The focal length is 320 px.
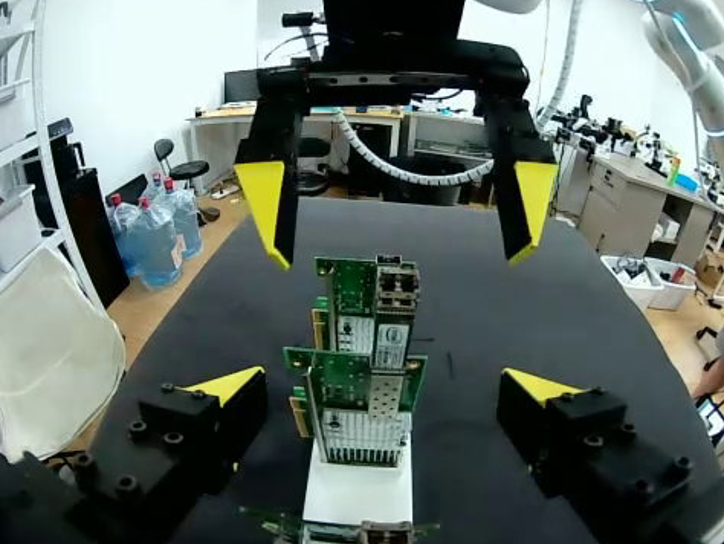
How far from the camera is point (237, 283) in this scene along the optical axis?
0.420 m

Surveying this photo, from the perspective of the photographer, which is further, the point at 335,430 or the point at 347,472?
the point at 347,472

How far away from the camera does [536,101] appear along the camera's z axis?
7.611 ft

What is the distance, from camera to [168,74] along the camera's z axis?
72.58 inches

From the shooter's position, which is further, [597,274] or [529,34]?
[529,34]

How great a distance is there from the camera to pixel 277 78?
0.132 m

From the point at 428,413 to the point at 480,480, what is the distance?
0.267 feet

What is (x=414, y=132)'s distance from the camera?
234.4 cm

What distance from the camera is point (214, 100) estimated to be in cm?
253.8

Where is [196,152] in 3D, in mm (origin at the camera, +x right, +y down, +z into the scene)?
(-1491, -1040, 2446)

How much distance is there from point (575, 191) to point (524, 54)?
1372 mm

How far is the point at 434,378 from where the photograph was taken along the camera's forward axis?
0.304 meters

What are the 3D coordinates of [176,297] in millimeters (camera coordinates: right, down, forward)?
(-1001, 145, 1525)

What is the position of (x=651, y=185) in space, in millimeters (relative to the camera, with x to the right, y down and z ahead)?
(1689, -485, 1258)

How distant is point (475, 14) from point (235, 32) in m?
2.324

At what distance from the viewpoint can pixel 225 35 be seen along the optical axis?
7.598 feet

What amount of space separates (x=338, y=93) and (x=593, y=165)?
7.062ft

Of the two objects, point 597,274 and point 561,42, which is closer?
point 597,274

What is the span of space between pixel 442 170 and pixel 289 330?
245.8cm

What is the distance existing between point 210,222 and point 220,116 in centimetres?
87.6

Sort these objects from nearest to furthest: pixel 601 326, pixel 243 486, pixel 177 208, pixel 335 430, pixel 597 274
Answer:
1. pixel 335 430
2. pixel 243 486
3. pixel 601 326
4. pixel 597 274
5. pixel 177 208

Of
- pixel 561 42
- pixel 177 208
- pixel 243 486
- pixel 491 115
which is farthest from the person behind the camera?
pixel 561 42

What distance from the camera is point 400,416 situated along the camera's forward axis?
0.542ft
